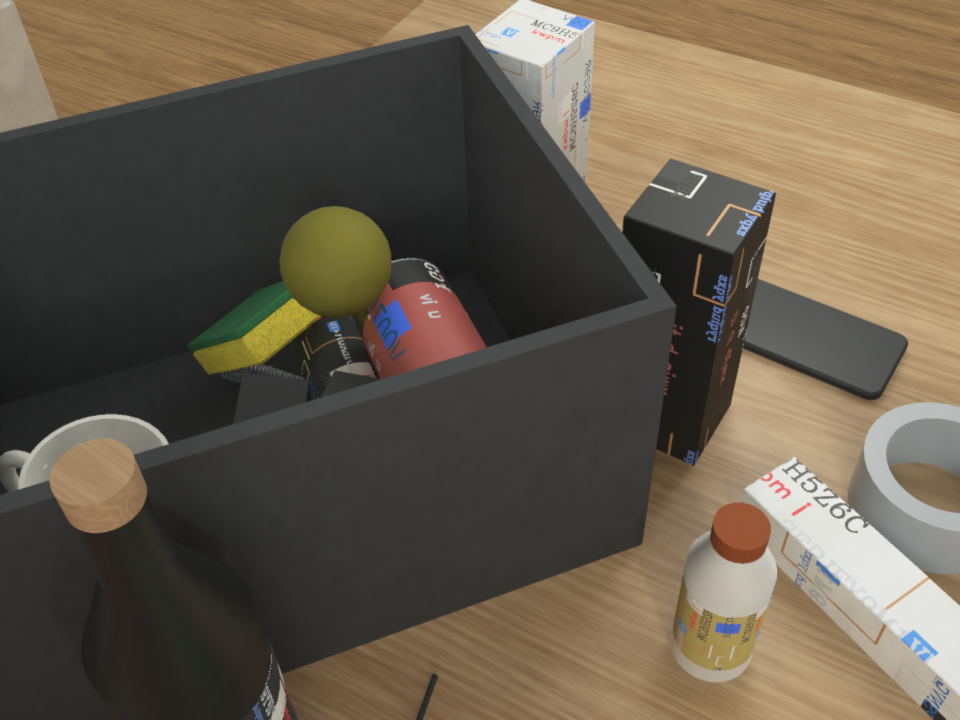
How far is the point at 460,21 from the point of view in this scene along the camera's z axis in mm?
1168

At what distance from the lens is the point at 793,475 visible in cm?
69.6

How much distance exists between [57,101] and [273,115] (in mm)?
2067

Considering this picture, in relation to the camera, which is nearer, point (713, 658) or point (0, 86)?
point (713, 658)

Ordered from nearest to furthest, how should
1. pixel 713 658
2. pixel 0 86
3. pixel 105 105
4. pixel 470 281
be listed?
1. pixel 713 658
2. pixel 470 281
3. pixel 0 86
4. pixel 105 105

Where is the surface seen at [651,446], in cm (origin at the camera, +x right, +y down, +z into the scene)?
(10.1, 5.1, 63.3)

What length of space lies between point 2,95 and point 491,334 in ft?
5.606

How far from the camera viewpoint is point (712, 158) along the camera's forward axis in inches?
38.99

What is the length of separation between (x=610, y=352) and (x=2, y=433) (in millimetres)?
481

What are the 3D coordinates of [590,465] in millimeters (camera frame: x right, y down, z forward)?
(64, 61, 623)

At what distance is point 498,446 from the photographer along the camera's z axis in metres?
0.577

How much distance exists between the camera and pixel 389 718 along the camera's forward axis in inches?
25.02

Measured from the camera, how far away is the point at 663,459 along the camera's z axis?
0.758 m

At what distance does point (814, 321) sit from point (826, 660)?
28.3 centimetres

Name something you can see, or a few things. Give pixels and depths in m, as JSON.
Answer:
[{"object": "box", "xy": [707, 286], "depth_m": 0.635}, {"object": "ball", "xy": [335, 262], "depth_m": 0.616}]

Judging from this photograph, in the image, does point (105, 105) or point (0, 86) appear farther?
point (105, 105)

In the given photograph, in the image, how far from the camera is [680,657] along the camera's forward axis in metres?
0.647

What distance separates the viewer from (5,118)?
2.184 m
